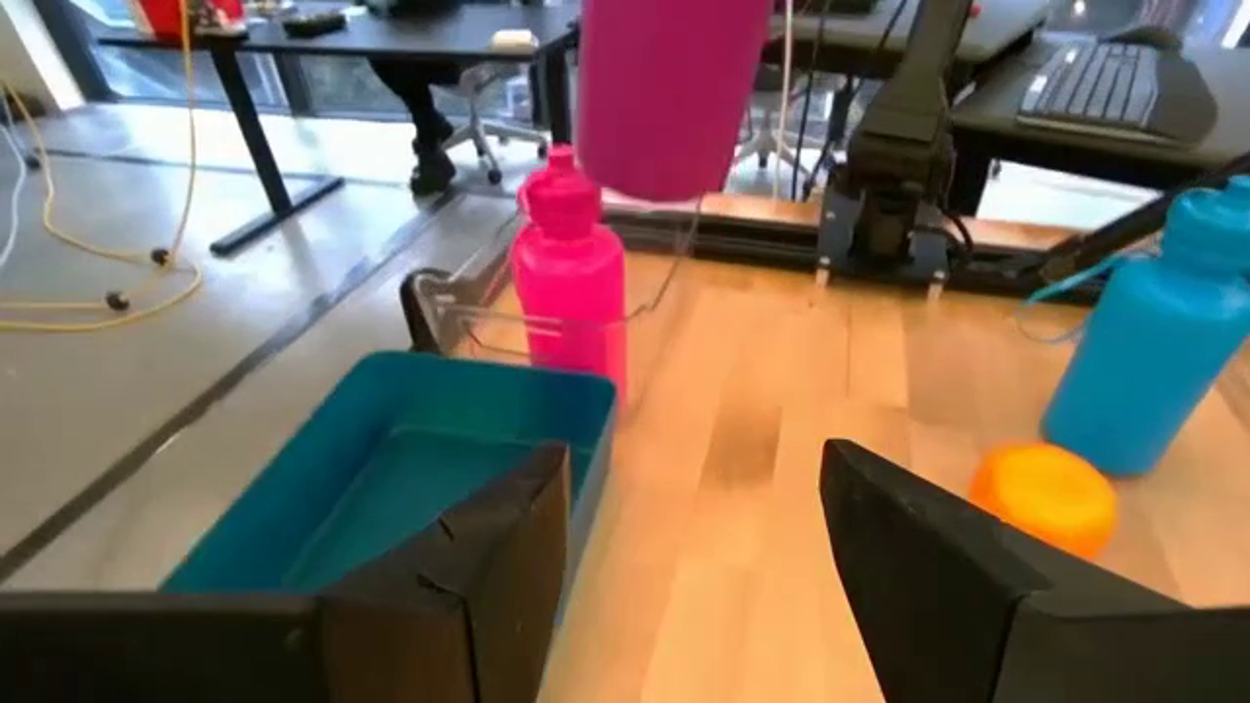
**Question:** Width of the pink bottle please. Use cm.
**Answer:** about 7.1 cm

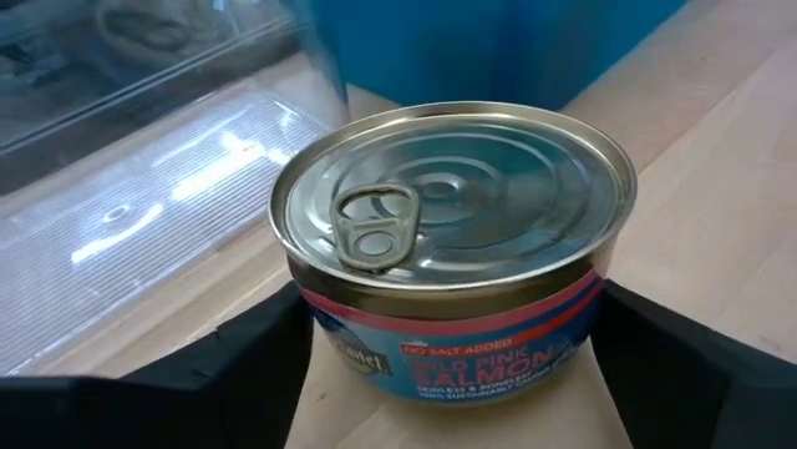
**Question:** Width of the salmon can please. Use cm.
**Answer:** about 6.4 cm

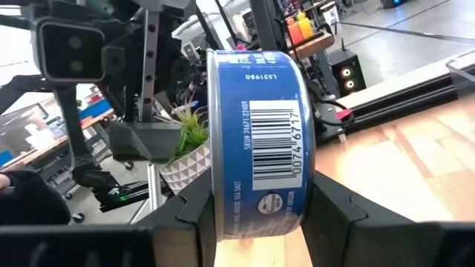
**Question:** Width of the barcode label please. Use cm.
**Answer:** about 1.7 cm

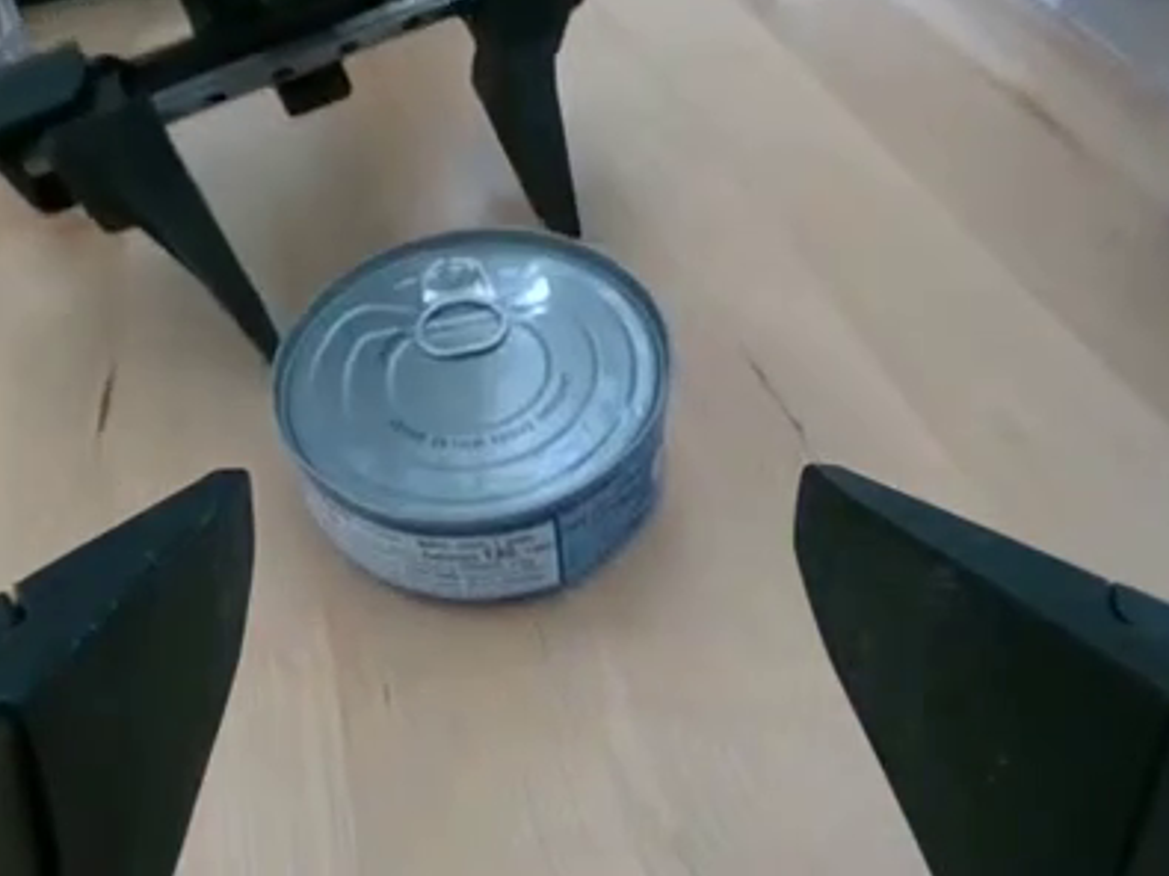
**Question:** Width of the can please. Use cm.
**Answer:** about 7.7 cm

